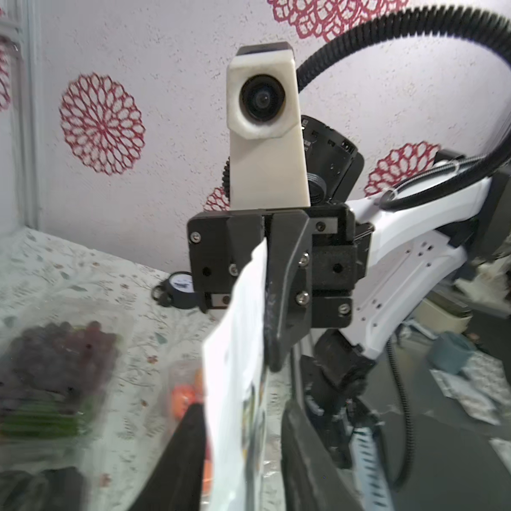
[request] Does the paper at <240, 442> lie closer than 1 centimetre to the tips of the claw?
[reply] No.
